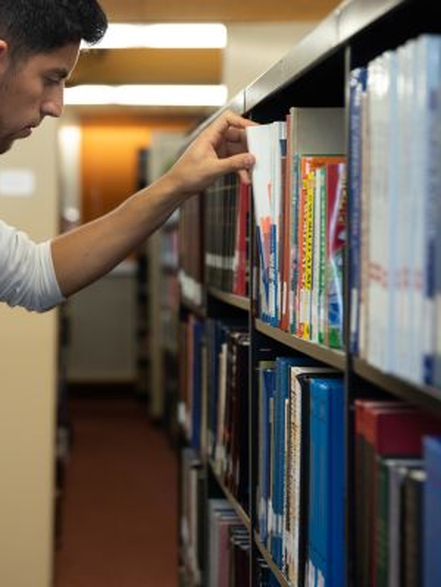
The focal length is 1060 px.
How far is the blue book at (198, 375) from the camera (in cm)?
289.7
